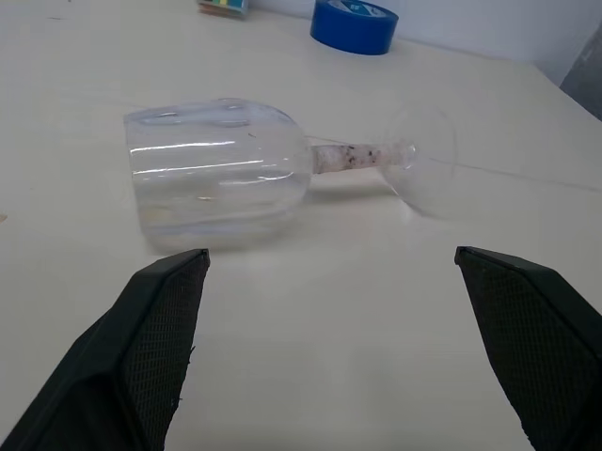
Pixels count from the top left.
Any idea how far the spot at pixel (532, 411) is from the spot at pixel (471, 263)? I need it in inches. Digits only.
1.4

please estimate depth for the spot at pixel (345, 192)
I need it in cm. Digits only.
24.7

